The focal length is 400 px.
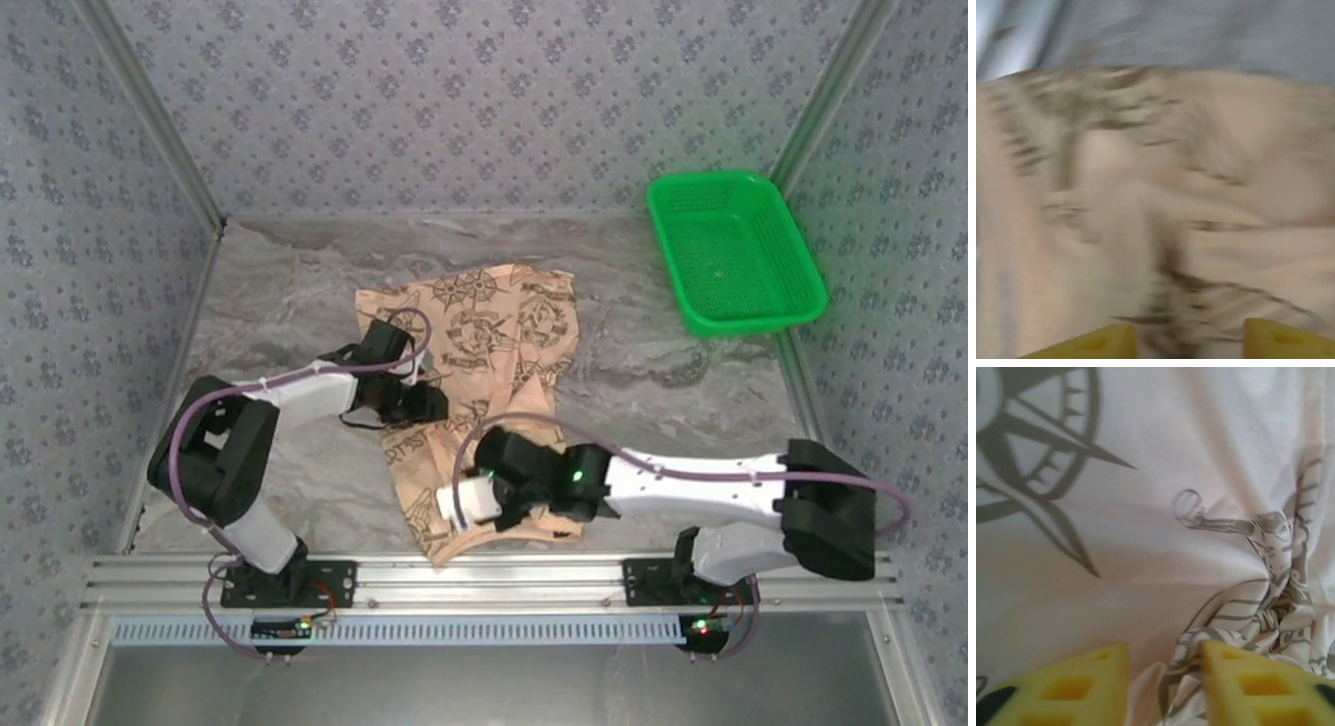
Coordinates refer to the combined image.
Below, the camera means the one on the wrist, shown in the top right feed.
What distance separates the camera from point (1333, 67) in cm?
22.1

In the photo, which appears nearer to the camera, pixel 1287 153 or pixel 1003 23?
pixel 1003 23

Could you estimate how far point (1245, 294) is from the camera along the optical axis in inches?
6.83

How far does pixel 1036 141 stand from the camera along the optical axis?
164 millimetres

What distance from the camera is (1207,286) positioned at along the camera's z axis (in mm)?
170

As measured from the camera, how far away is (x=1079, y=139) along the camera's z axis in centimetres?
17.0

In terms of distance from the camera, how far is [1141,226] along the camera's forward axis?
0.174 meters

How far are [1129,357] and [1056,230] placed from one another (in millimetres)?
85

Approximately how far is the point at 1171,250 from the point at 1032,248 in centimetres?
5.6

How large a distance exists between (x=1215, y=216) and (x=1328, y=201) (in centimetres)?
7.0

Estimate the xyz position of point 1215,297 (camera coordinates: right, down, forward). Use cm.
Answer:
(2.6, 5.1, 17.0)

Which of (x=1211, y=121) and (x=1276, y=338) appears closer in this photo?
(x=1276, y=338)

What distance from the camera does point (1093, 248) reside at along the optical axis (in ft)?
0.550

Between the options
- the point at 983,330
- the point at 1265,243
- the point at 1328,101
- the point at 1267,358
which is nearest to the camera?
the point at 1267,358

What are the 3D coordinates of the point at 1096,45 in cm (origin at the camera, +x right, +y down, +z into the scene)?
(-2.5, -5.8, 17.7)

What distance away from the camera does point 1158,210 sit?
17.7 cm
